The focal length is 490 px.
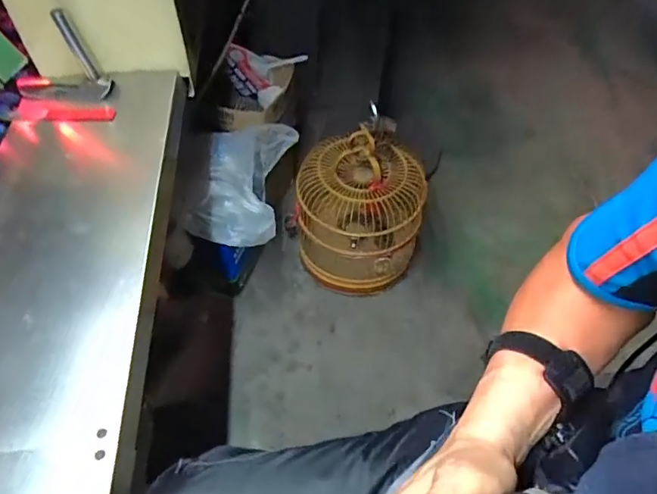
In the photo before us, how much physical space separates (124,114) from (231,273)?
0.619 metres

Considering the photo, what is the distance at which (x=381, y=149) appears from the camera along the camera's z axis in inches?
49.59

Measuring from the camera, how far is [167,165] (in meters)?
0.751

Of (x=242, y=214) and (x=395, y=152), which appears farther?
(x=395, y=152)

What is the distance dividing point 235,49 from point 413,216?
0.713 meters

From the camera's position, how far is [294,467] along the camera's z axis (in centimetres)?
43.5

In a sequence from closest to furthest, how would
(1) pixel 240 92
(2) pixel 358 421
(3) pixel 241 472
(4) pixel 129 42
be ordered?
(3) pixel 241 472
(4) pixel 129 42
(2) pixel 358 421
(1) pixel 240 92

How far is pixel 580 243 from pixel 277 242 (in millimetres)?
1162

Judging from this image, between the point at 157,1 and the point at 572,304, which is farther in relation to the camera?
the point at 157,1

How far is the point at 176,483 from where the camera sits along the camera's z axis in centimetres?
42.5

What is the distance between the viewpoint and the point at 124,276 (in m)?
0.582

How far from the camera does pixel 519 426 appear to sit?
316 mm

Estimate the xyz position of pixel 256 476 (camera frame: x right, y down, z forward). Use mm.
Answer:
(-63, 198, 427)

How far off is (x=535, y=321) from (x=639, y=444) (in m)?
0.115

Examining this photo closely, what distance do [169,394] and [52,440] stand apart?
2.713ft

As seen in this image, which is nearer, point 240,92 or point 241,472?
point 241,472

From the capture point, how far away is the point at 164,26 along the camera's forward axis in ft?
2.523

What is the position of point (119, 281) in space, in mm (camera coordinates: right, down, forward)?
(-246, 40, 578)

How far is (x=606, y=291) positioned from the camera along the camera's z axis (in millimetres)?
341

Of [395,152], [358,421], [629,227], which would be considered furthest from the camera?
[395,152]

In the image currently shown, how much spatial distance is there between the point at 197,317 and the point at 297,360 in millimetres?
305

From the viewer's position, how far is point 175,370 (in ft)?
4.265

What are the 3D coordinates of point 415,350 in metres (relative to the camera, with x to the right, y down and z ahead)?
(0.249, 0.297, 1.416)
